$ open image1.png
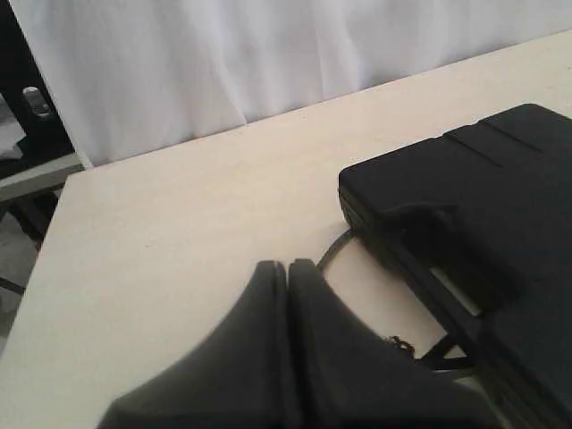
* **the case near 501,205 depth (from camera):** 32 cm
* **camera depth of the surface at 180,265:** 44 cm
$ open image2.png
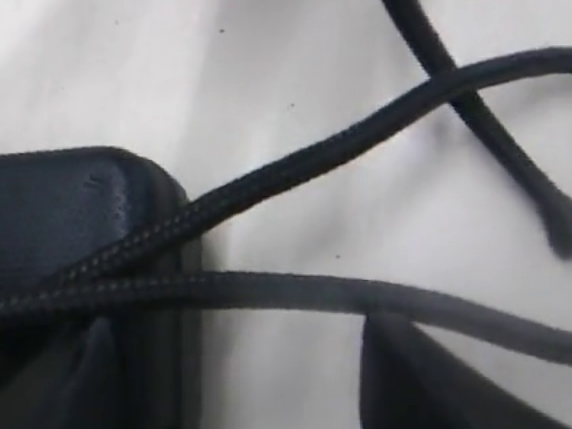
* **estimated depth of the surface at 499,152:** 18 cm
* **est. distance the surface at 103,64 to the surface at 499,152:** 12 cm
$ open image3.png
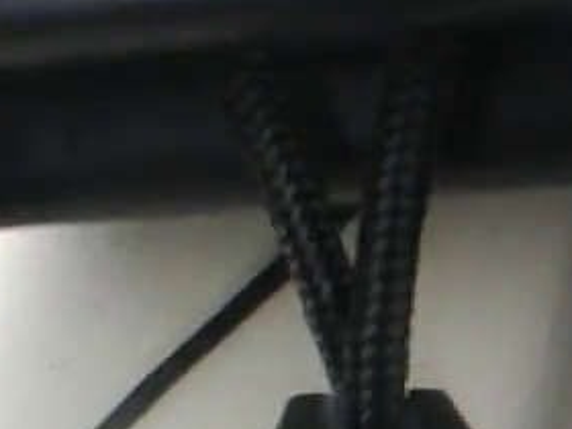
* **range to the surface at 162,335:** 30 cm
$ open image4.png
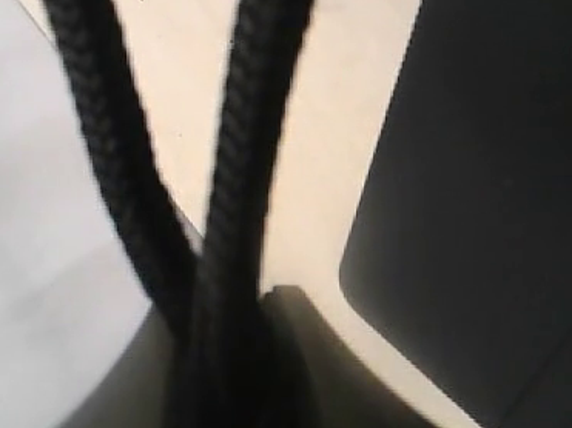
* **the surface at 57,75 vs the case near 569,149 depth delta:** 33 cm
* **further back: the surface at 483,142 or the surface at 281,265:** the surface at 281,265
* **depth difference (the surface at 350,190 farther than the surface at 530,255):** 14 cm
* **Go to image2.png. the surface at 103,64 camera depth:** 21 cm
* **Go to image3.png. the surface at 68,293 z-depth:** 31 cm
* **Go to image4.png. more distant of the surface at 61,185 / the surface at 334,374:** the surface at 61,185
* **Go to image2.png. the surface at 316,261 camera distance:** 18 cm
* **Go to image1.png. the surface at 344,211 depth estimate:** 42 cm
